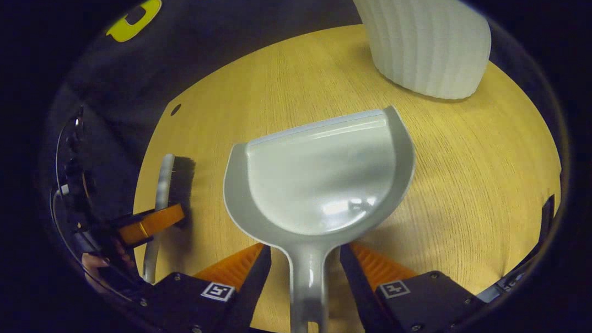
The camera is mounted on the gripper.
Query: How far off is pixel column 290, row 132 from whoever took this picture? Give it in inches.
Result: 7.5 in.
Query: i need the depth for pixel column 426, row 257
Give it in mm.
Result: 103 mm.
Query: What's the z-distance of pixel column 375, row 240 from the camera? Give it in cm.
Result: 12.8 cm.
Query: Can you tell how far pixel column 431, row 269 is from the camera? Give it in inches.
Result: 3.7 in.
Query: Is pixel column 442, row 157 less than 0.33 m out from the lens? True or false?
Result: True.
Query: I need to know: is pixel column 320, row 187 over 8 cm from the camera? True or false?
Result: True.
